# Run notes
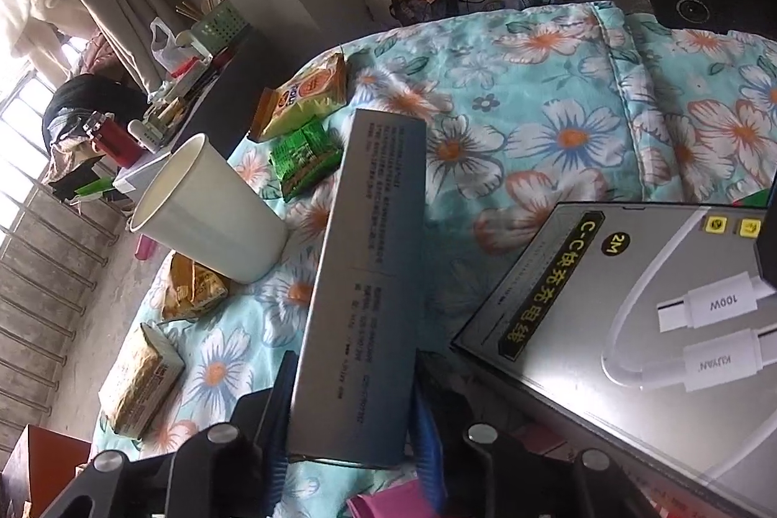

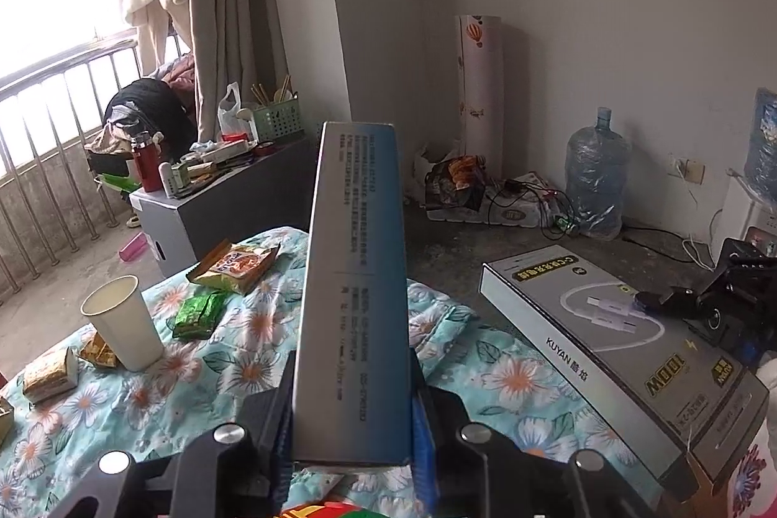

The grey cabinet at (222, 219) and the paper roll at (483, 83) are 1060 mm apart.
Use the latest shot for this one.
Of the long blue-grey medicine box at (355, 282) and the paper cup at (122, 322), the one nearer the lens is the long blue-grey medicine box.
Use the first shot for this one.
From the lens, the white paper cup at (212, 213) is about 202 mm away.
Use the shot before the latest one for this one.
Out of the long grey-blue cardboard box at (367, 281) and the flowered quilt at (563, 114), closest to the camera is the long grey-blue cardboard box.
